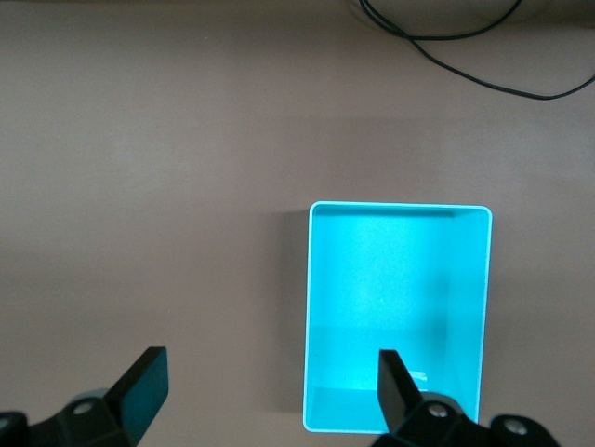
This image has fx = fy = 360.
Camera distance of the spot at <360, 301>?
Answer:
I'd estimate 58.4 cm.
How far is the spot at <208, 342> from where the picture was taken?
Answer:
Maybe 59.5 cm.
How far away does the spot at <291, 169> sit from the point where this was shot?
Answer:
It's roughly 57.5 cm from the lens.
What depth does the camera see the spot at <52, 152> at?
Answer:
Roughly 58.3 cm.
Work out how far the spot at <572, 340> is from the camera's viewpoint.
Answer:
Around 57.9 cm.
